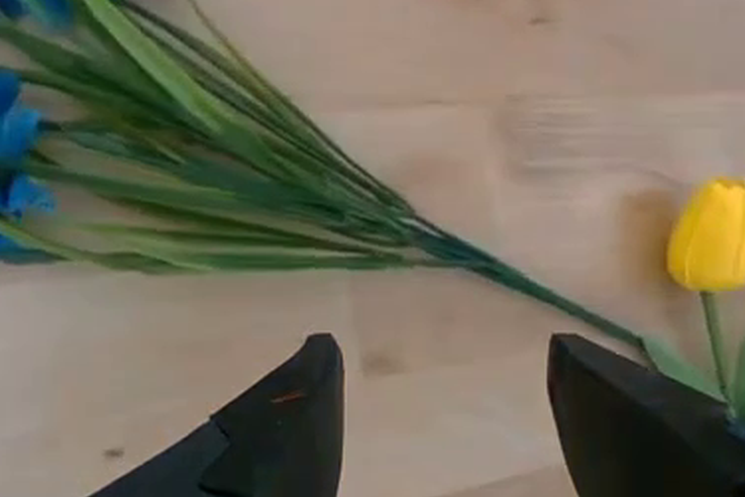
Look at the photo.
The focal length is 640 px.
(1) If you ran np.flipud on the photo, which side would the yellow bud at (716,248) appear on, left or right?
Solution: right
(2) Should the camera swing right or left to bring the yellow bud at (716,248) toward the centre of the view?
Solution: right
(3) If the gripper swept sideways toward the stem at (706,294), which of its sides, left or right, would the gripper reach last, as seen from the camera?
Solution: right
